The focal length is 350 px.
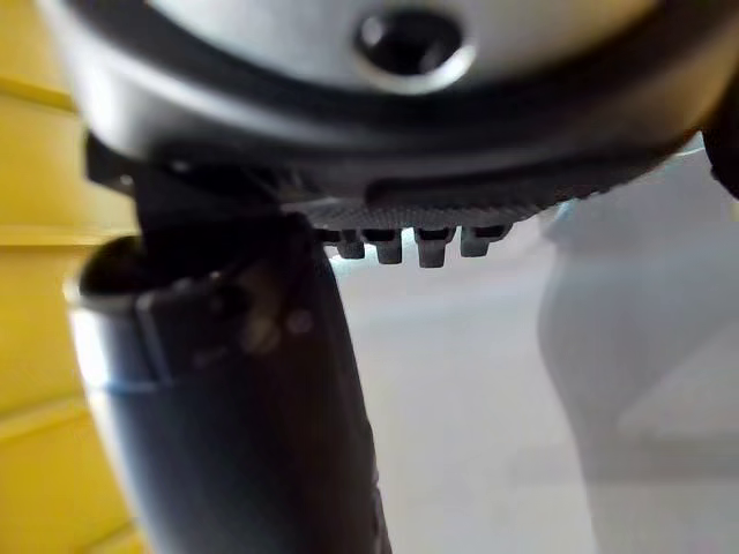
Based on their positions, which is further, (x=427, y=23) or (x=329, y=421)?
(x=329, y=421)

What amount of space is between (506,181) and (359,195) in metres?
0.03

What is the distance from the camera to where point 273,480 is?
0.06 meters

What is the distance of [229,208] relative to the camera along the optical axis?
0.198 feet

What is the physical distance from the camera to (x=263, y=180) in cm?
6.0

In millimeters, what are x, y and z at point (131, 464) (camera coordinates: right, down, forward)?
(-43, 32, 61)

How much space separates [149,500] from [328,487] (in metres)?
0.03

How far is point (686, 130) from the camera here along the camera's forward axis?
61 mm

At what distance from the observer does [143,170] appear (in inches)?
2.25

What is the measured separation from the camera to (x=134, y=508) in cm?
6.6

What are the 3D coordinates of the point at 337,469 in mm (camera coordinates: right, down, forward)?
(-8, 38, 71)

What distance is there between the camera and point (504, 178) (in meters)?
0.06

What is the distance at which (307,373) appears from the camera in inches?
2.57

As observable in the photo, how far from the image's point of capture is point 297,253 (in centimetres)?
6.4

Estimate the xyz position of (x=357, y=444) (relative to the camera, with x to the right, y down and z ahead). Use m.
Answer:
(-0.004, 0.036, 0.077)

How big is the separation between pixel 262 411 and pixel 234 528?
0.02m

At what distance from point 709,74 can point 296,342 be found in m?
0.08

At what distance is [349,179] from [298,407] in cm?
4.2

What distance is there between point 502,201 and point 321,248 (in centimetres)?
3.7
